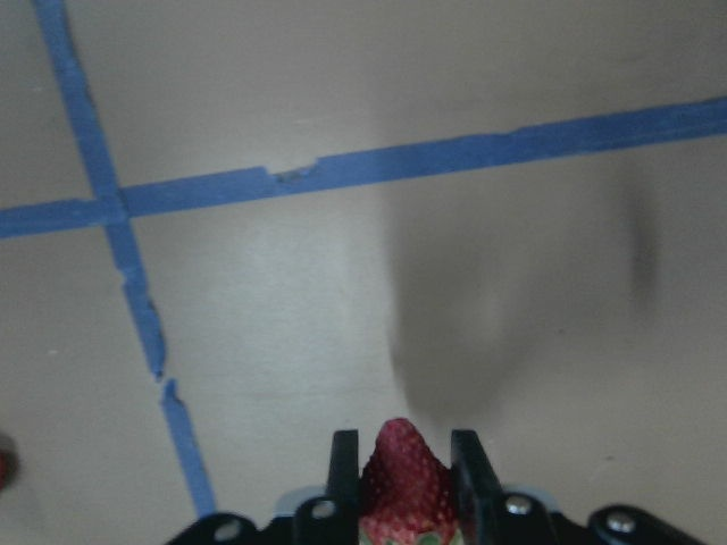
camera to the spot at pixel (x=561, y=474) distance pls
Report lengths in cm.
roughly 18.4 centimetres
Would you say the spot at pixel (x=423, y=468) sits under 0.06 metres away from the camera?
no
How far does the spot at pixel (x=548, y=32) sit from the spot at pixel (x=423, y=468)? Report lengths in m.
roughly 0.122 metres
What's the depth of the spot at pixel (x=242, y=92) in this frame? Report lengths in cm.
roughly 15.6 centimetres
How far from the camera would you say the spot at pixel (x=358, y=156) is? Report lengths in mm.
roughly 158 millimetres
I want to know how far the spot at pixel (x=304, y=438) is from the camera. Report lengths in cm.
roughly 19.2 centimetres
